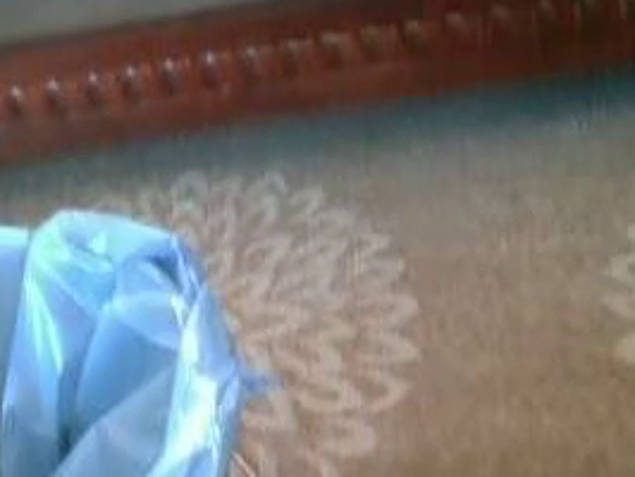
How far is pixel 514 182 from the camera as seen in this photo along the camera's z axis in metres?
0.831

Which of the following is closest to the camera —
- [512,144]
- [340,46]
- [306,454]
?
[306,454]

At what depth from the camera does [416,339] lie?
0.682 meters

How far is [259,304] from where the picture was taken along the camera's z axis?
0.732m

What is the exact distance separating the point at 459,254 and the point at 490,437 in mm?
188

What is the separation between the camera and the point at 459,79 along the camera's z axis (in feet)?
2.616

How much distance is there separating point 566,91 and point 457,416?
42.5cm

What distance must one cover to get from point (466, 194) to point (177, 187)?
1.028ft

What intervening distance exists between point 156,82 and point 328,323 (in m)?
0.250

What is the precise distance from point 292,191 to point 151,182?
6.63 inches

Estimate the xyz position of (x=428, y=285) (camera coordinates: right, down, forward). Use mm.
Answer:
(98, 34, 731)

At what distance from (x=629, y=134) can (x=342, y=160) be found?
294 mm

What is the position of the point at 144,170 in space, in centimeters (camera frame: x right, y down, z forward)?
(-20.5, -6.0, 91.4)

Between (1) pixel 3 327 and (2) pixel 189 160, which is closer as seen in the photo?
(1) pixel 3 327

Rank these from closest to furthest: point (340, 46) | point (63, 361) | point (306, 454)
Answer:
point (63, 361)
point (306, 454)
point (340, 46)

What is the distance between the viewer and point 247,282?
75.6 centimetres

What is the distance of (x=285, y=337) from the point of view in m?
0.697

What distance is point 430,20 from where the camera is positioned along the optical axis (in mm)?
774

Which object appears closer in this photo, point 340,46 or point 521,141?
point 340,46

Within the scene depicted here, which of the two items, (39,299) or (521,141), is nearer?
(39,299)

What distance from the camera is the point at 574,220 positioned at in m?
0.781

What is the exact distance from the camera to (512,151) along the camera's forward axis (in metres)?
0.868

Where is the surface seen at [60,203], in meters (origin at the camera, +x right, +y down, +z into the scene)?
(-0.296, -0.031, 0.879)
